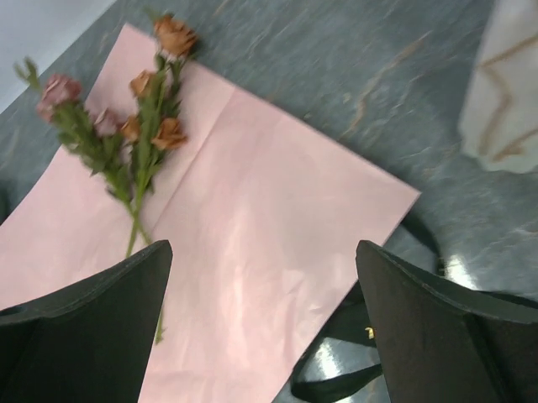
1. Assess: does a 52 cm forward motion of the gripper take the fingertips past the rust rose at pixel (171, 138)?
Yep.
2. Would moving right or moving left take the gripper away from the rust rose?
right
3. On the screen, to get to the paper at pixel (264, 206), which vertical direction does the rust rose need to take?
down
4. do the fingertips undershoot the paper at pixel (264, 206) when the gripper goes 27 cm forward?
Nope.
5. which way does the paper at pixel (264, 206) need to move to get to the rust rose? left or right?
left
